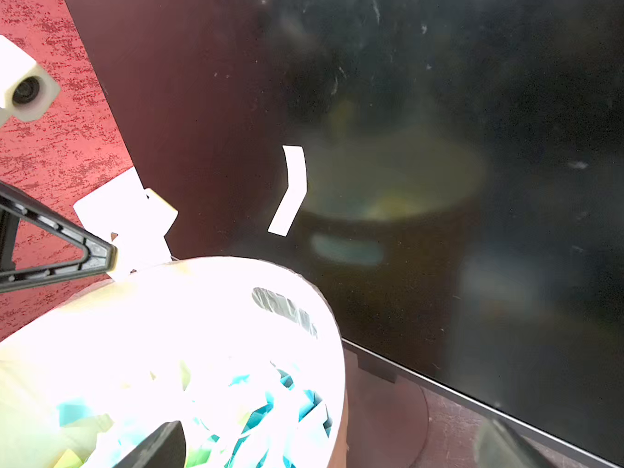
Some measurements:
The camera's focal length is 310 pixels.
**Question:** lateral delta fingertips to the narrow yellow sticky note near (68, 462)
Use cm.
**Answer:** Left 22 cm

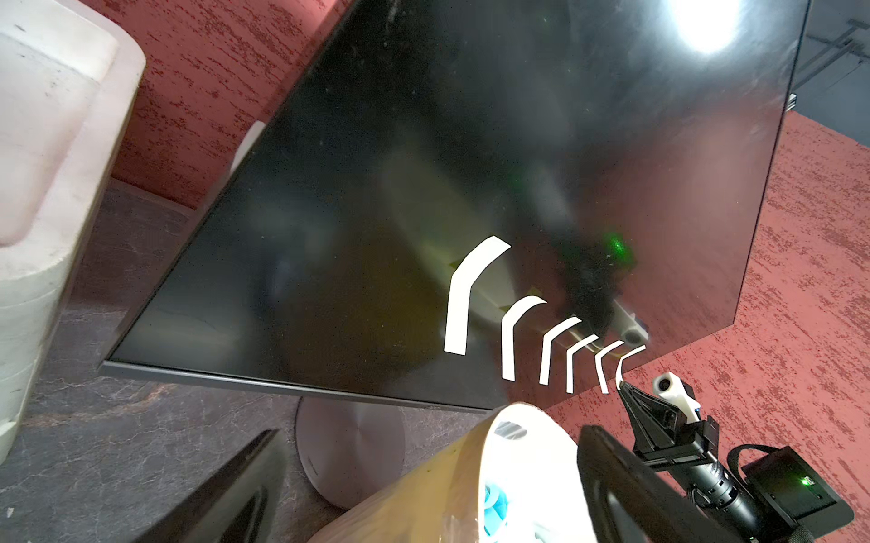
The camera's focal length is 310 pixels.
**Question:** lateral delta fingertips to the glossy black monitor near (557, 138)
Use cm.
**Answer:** Right 5 cm

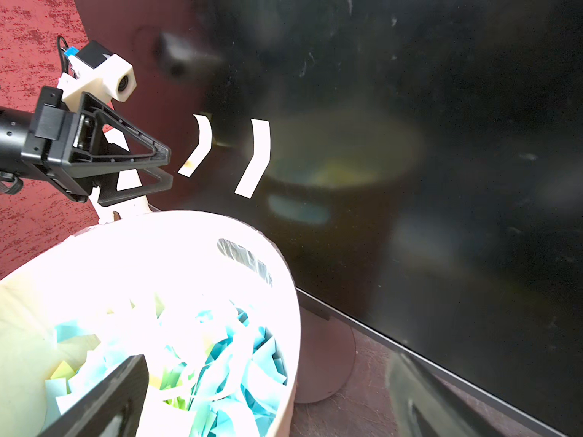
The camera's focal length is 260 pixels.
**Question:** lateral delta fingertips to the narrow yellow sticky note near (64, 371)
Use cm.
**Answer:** Left 21 cm

